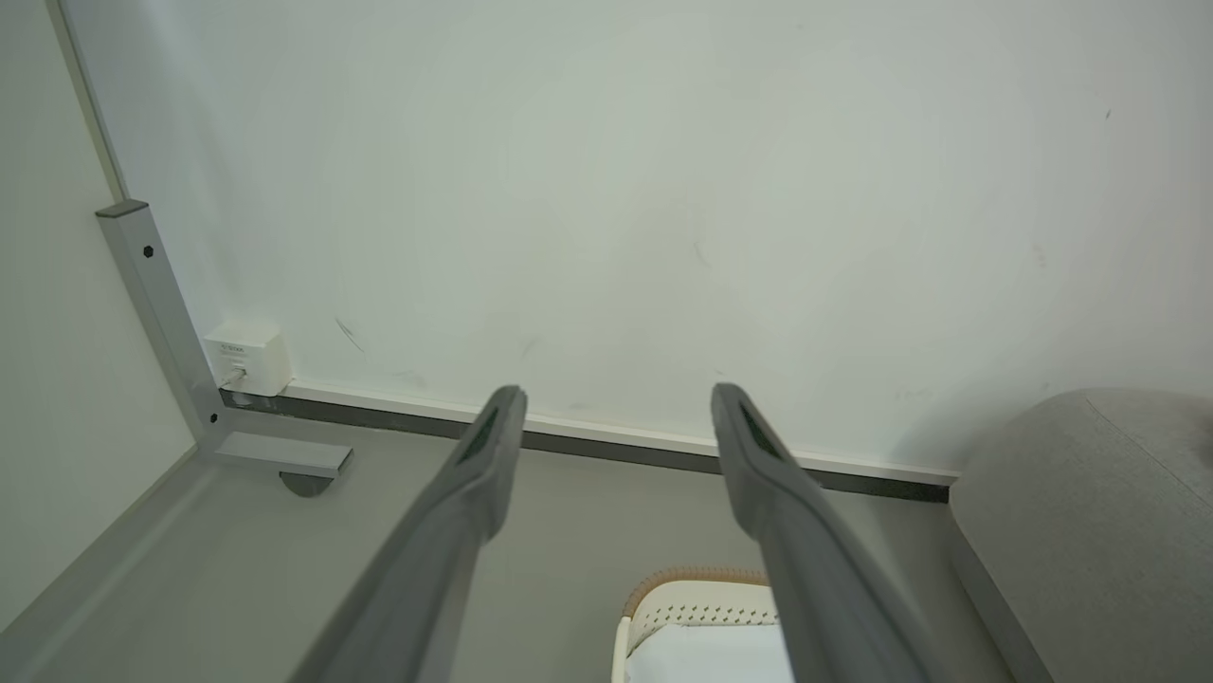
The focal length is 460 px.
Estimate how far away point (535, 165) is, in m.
0.540
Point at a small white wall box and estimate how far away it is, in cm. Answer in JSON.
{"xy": [246, 347], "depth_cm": 64.4}
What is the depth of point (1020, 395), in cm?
68.2
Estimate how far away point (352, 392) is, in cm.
73.3
